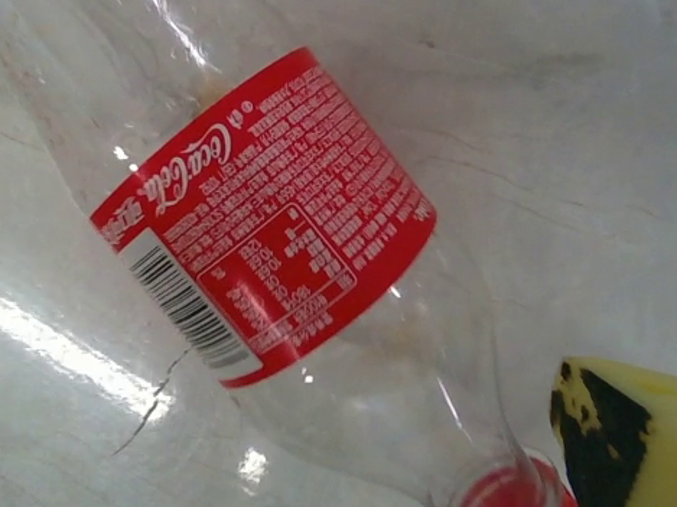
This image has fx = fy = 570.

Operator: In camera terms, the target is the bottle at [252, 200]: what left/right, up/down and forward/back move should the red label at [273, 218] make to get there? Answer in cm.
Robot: 0.4 cm left, 0.3 cm up, 0.0 cm back.
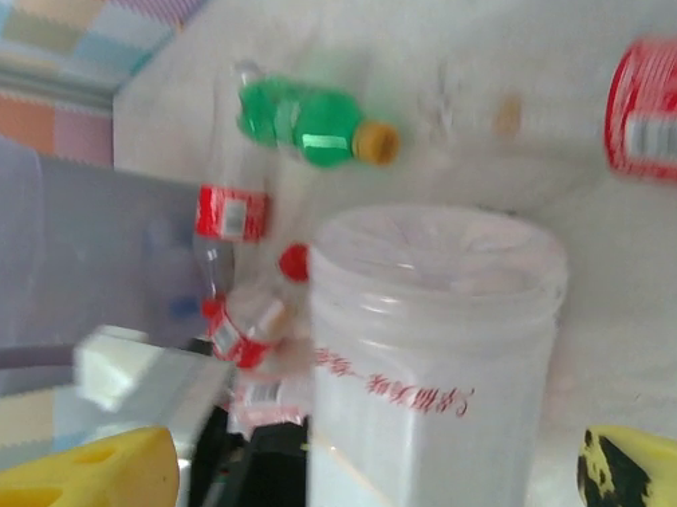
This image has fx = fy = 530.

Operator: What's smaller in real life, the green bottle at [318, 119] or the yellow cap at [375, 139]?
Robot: The yellow cap.
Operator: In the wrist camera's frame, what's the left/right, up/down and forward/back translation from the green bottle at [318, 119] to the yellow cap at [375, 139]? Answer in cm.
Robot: 4.2 cm right, 1.9 cm down, 2.1 cm back.
